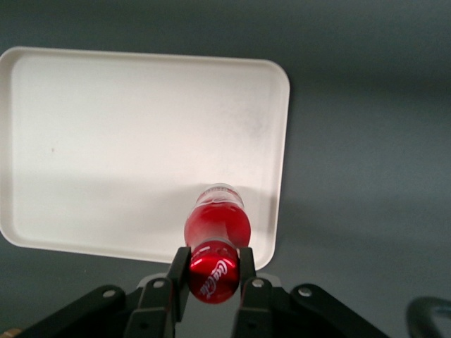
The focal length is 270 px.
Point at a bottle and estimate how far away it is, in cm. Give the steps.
Position in the image: (216, 225)
Opposite edges: (186, 243), (248, 243)
Apparent span = 248 - 186 = 62 px
Actual span ~ 4.2 cm
Distance from the camera = focal length * actual span / apparent span = 270 * 4.2 / 62 = 18.3 cm
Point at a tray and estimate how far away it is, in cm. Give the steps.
Position in the image: (115, 139)
Opposite edges: (134, 258), (145, 54)
Apparent span = sqrt((145 - 134)**2 + (258 - 54)**2) = 204 px
Actual span ~ 26.9 cm
Distance from the camera = focal length * actual span / apparent span = 270 * 26.9 / 204 = 35.6 cm
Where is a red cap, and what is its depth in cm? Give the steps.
Position in the image: (213, 282)
Opposite edges: (214, 240), (214, 303)
Apparent span = 303 - 240 = 63 px
Actual span ~ 2.9 cm
Distance from the camera = focal length * actual span / apparent span = 270 * 2.9 / 63 = 12.4 cm
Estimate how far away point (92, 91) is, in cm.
34.7
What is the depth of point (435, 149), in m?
0.336
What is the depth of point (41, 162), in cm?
36.0
